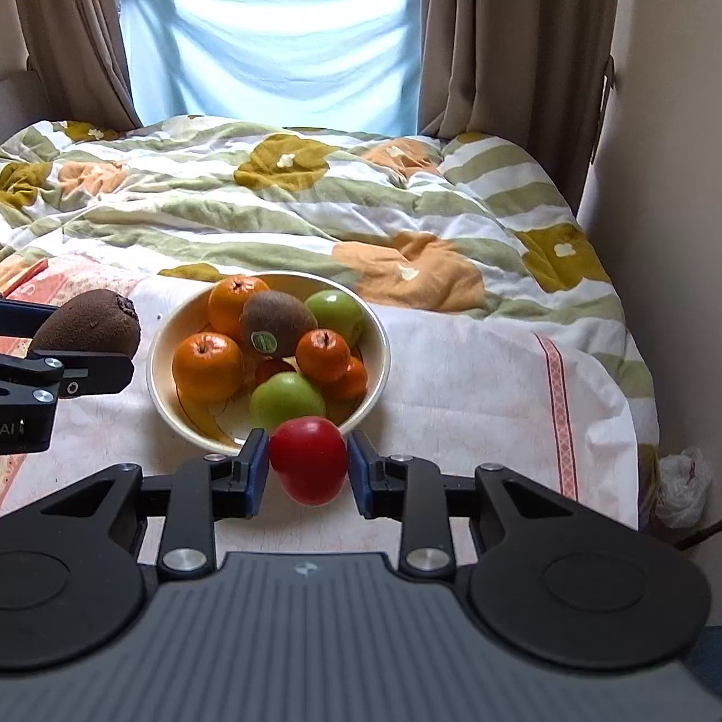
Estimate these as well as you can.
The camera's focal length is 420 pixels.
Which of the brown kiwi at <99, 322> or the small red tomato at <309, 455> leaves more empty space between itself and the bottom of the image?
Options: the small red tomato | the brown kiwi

the brown kiwi

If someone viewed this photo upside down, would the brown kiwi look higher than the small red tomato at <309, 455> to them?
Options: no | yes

no

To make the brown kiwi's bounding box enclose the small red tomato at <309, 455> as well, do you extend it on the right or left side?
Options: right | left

right

